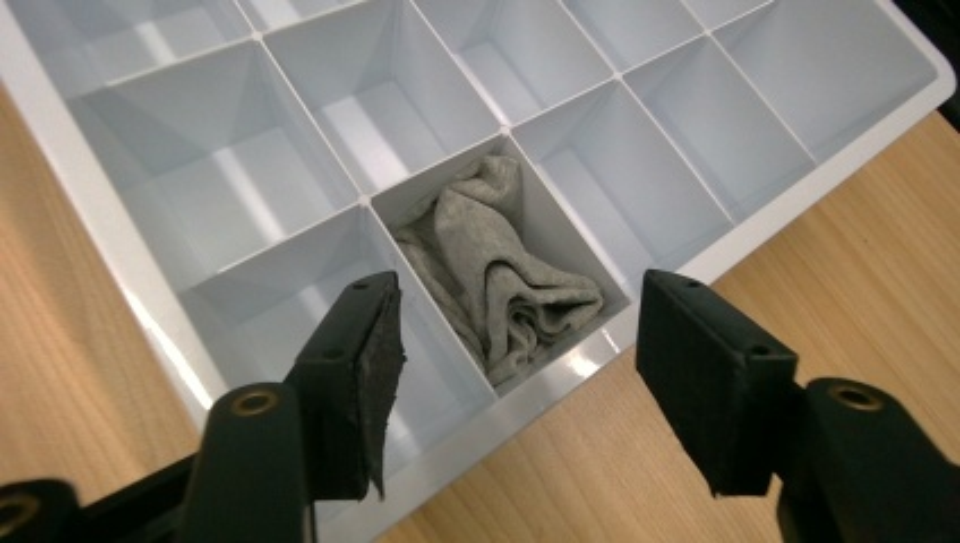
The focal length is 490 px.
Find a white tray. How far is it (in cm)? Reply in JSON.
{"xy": [247, 123], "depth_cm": 20.6}
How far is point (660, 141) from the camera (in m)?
0.200
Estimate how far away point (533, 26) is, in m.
0.230
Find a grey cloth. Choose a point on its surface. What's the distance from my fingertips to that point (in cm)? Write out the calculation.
Where the fingertips would meet: pixel (518, 299), depth: about 11.2 cm
Grey cloth: pixel (515, 302), depth: about 16.4 cm
Forward = object depth - fingertip depth = 16.4 - 11.2 = 5.2 cm
Right of the fingertips: about 0.3 cm
Down from the fingertips: about 0.4 cm
Distance = sqrt(forward^2 + right^2 + down^2) = sqrt(5.2^2 + 0.3^2 + 0.4^2) = 5.2 cm
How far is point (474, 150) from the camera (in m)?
0.180
